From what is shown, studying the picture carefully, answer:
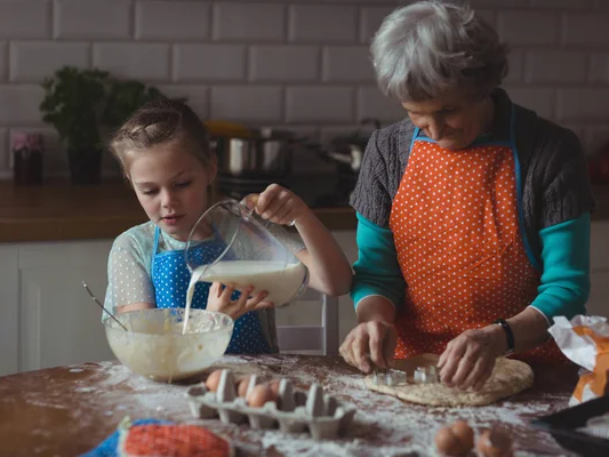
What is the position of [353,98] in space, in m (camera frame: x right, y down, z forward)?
(0.16, -0.41, 3.27)

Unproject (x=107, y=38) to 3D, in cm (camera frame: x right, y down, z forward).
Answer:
(-57, -56, 299)

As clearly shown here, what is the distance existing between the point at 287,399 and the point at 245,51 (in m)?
1.92

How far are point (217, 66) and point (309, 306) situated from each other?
87 cm

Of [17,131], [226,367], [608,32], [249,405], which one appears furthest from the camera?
[608,32]

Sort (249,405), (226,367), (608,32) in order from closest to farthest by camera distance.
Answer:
(249,405), (226,367), (608,32)

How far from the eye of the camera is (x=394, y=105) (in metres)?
3.32

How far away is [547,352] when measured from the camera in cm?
184

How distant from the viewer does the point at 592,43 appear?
3491 mm

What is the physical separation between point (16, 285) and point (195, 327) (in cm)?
92

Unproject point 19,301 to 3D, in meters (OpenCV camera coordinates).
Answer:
(-0.68, 0.17, 2.44)

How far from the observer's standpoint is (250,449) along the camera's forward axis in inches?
51.2

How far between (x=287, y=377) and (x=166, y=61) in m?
1.68

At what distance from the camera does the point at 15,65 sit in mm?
2929

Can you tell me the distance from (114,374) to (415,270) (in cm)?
60

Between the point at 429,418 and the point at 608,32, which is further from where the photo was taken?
the point at 608,32

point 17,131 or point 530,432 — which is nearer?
point 530,432

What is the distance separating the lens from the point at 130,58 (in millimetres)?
3023

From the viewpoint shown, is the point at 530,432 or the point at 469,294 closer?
the point at 530,432

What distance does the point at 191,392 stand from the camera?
1.40m

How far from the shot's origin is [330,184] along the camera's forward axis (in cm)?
303

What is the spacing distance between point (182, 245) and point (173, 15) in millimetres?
1290

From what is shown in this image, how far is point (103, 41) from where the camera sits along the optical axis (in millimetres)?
2993
